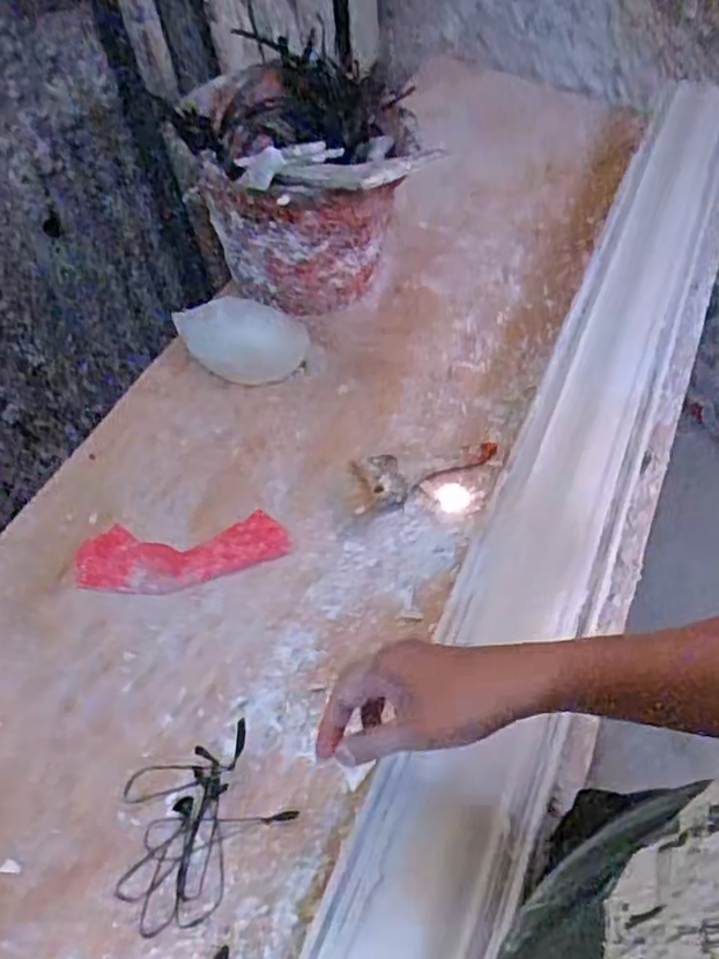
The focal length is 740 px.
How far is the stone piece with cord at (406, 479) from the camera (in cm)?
80.1
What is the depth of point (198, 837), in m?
0.591
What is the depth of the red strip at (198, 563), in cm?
74.1
